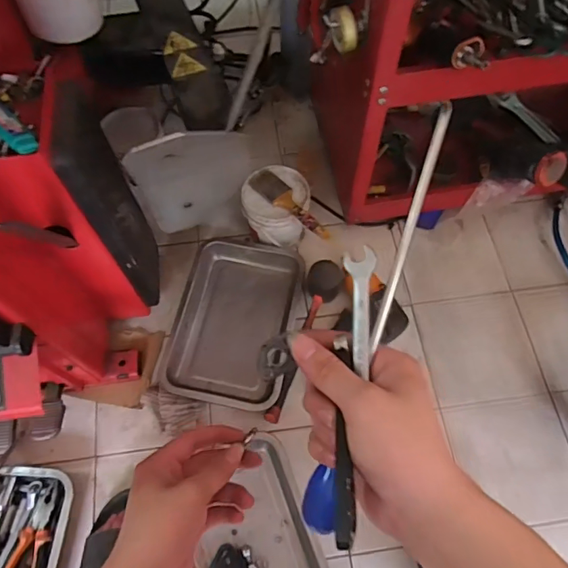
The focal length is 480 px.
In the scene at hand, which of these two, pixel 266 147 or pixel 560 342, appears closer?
pixel 560 342

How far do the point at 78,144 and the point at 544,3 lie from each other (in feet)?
2.38

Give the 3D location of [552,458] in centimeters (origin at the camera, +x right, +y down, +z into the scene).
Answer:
(45.5, 29.5, 81.3)

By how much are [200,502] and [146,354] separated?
23.17 inches

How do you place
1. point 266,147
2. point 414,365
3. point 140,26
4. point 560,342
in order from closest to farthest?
point 414,365 → point 140,26 → point 560,342 → point 266,147

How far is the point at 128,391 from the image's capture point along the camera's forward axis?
854 mm

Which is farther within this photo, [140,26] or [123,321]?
[123,321]

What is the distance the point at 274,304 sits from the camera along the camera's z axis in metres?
0.92

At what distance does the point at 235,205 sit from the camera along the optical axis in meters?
0.99

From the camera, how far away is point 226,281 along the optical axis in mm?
939

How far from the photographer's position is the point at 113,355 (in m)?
0.89

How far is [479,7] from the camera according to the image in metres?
0.73

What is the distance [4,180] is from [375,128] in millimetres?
478

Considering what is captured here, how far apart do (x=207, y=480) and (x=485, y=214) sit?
2.899 ft

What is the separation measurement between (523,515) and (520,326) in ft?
1.10

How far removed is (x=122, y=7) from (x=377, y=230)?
1.02 meters

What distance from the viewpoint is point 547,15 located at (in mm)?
736

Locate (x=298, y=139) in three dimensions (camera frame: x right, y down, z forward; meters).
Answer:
(0.034, -0.338, 1.126)

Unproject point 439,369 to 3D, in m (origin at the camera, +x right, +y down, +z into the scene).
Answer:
(0.288, 0.159, 0.891)

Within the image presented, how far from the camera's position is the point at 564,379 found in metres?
0.87

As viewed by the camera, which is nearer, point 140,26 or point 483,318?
point 140,26

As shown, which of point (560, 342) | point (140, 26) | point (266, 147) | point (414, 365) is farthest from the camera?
point (266, 147)

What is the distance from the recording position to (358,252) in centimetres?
97.9
